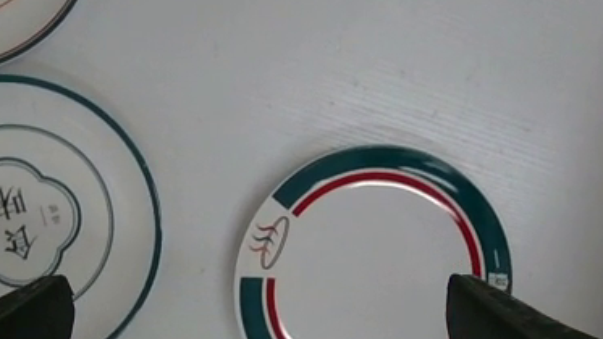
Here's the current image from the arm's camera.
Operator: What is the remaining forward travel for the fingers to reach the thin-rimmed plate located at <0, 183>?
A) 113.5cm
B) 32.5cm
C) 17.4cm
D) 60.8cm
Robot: C)
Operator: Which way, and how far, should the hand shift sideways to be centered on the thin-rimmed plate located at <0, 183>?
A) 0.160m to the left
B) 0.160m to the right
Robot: A)
